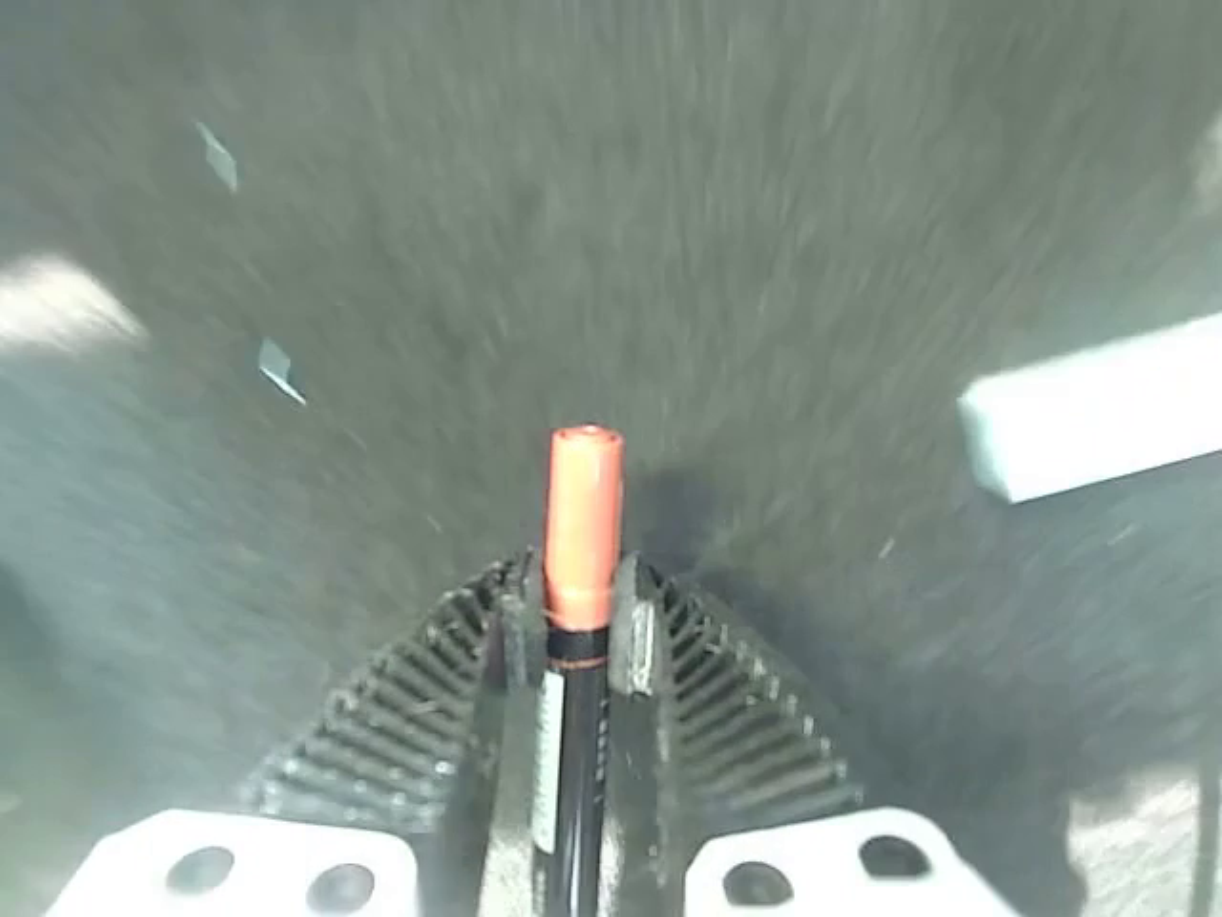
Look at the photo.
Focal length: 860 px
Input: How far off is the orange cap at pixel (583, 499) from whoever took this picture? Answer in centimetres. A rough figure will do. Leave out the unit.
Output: 13
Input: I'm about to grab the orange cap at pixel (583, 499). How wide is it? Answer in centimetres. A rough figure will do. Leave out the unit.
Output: 1
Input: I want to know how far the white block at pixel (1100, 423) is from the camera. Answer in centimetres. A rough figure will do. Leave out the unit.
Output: 15
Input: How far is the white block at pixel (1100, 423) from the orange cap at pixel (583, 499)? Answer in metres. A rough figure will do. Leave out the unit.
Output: 0.10
